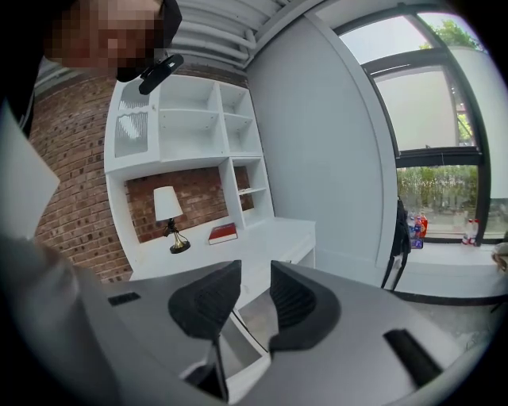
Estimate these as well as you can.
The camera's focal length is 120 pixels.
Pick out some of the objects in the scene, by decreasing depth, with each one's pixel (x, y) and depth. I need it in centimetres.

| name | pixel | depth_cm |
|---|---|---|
| red book | [226, 232] | 73.1 |
| table lamp | [167, 207] | 57.0 |

